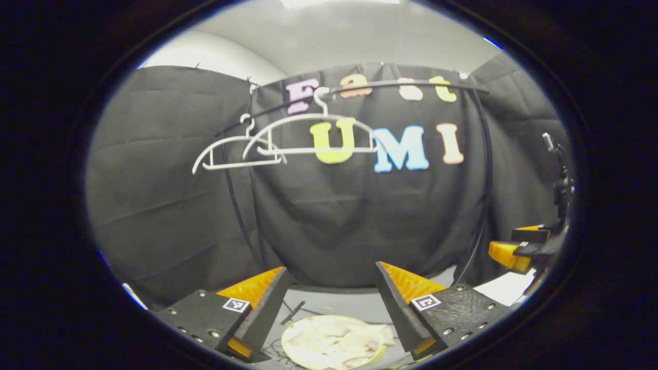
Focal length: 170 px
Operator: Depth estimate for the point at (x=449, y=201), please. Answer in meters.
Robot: 0.849 meters.
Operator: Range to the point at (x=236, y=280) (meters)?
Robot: 0.918 meters.
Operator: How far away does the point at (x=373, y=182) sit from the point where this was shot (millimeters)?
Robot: 976 millimeters.
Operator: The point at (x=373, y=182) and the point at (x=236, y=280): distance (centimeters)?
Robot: 130.5 centimeters.
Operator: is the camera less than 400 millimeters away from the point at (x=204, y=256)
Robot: Nope.
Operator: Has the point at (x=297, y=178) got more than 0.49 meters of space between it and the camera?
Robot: Yep.
